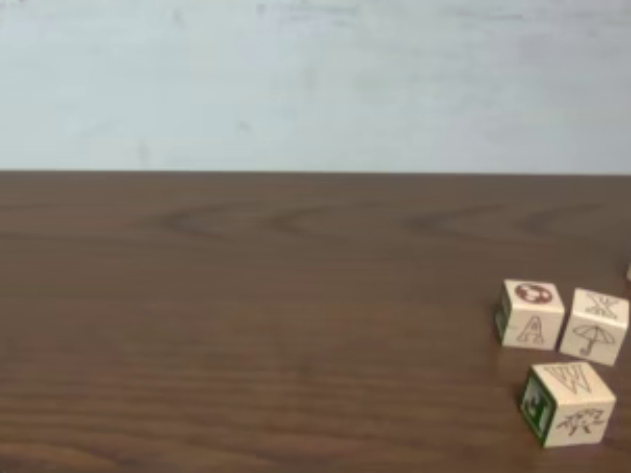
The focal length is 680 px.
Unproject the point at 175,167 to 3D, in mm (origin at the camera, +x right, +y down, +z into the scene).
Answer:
(-126, -61, 604)

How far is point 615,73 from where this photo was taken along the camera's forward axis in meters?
0.605

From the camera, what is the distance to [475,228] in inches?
21.39

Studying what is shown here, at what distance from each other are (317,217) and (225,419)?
0.778ft

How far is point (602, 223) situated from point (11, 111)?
1.640ft

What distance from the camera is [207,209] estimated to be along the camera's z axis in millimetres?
545

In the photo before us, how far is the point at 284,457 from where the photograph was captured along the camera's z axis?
321 millimetres

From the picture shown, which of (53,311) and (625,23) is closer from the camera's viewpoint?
(53,311)

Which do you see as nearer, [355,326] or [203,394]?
[203,394]

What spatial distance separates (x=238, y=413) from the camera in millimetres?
345

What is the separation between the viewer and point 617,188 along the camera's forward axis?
630 millimetres

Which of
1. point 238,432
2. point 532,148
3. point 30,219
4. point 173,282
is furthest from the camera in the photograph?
point 532,148

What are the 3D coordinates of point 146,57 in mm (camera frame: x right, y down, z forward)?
(-140, -147, 557)

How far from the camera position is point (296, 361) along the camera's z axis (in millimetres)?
384

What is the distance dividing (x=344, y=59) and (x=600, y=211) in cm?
24.9

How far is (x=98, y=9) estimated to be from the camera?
535 millimetres

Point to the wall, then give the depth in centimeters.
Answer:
(257, 30), 55.6 centimeters

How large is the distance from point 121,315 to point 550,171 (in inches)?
16.56
